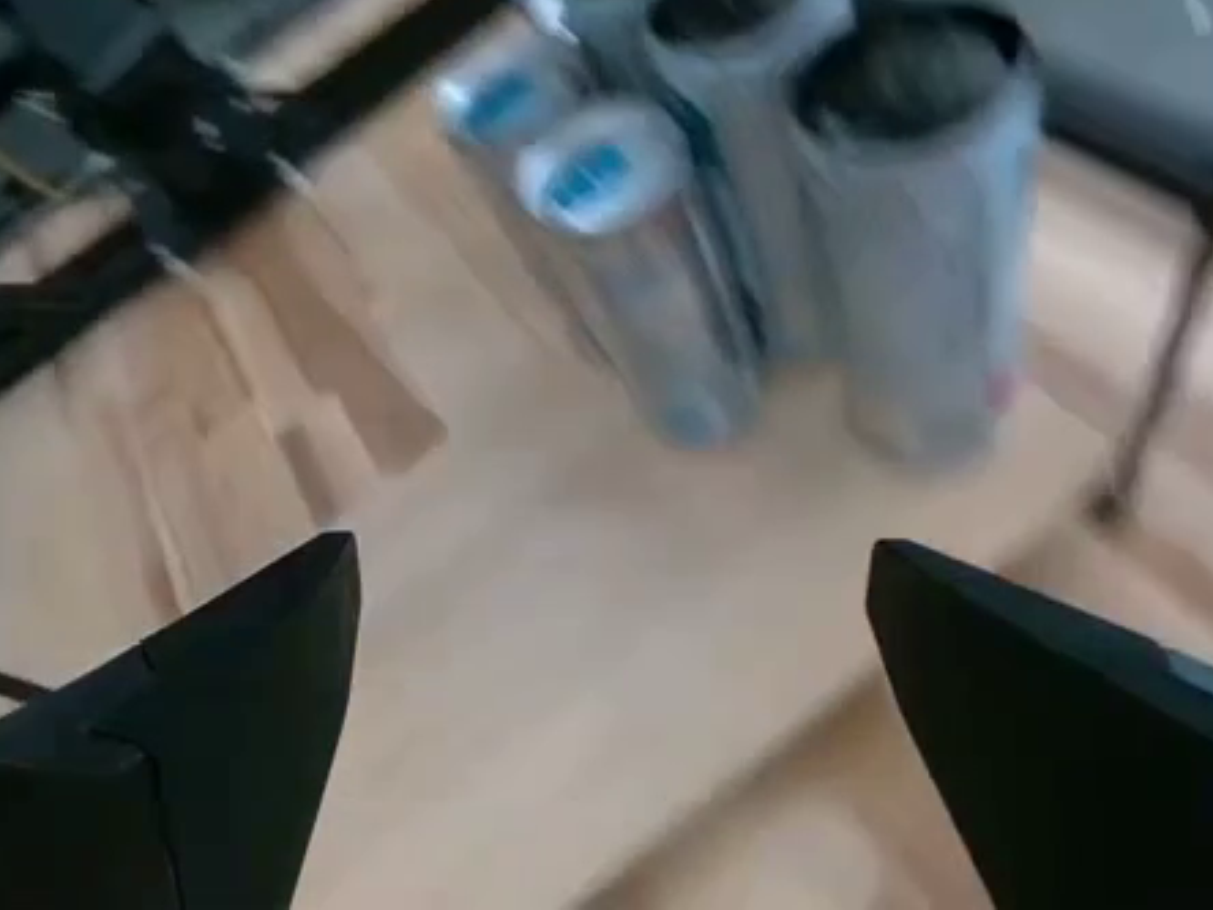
Operator: The can near (605, 173) less wide than 0.06 meters?
Options: Yes | No
Robot: Yes
Operator: What's the depth of the can near (605, 173) in this frame?
Options: 0.26 meters | 0.17 meters
Robot: 0.26 meters
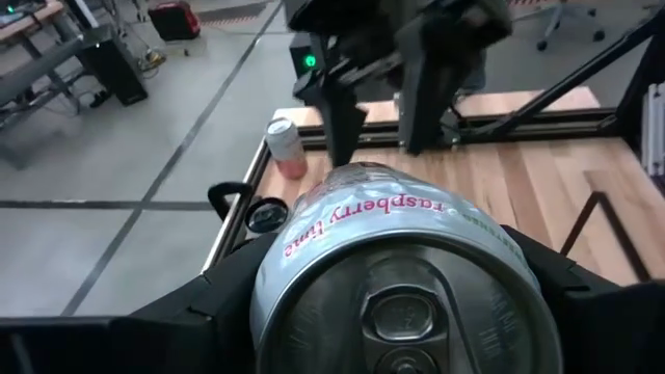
Operator: What's the depth of the can near (283, 136) in this frame?
Options: 1.39 meters | 2.95 meters | 6.24 meters | 0.66 meters
Robot: 0.66 meters
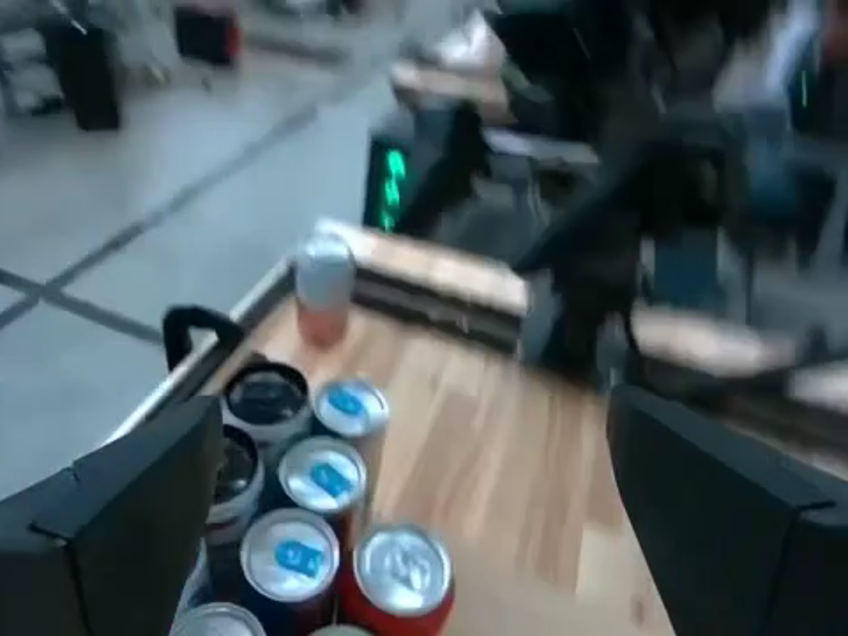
Operator: What's the depth of the red can near (396, 585) in this frame?
Options: 2.17 meters | 1.13 meters | 0.31 meters | 0.59 meters
Robot: 0.31 meters
